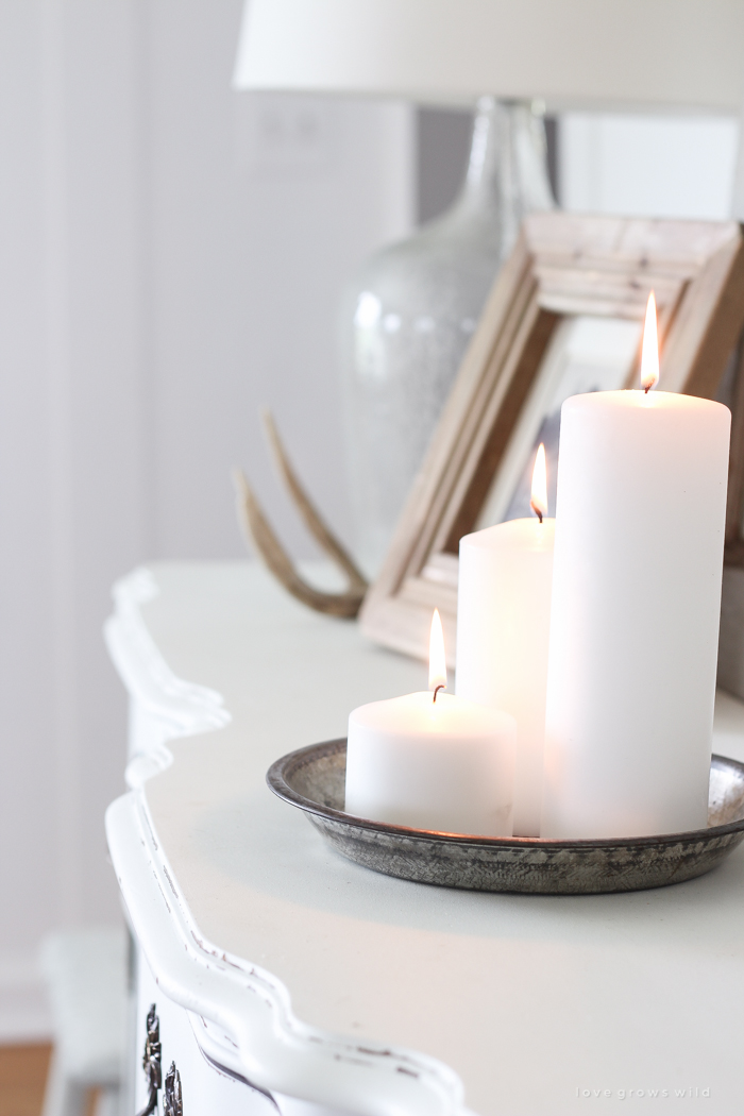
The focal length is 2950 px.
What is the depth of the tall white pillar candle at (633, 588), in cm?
130.2
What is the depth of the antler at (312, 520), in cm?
204.1
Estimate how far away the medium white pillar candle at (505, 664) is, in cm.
136.3
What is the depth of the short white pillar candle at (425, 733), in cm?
130.0
